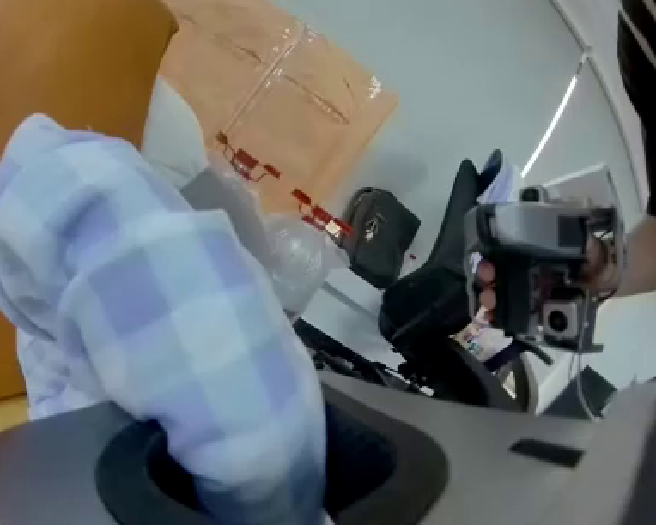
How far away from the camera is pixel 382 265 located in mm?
1150

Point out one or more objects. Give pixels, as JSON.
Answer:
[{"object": "blue-and-white checked cloth", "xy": [160, 314]}]

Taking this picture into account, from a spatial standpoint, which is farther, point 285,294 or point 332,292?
point 332,292

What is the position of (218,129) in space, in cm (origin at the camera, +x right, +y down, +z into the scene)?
(-34.2, -44.1, 72.9)

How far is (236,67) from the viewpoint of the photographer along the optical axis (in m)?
0.67

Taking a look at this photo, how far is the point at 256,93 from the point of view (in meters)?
0.72

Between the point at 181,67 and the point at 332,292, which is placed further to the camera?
the point at 332,292

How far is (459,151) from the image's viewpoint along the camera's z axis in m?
1.25

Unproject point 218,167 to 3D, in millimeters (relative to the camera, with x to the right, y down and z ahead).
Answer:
(-245, -222, 534)

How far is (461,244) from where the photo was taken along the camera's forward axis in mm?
859

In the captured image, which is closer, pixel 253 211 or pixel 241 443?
pixel 241 443

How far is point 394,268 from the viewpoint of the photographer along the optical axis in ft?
3.91

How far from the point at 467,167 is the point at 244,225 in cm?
86.9

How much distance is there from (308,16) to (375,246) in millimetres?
1033

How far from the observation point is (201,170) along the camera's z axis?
413 mm

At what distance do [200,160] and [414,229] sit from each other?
110.2 centimetres

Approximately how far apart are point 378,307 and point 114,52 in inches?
47.25

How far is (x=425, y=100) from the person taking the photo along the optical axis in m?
1.10
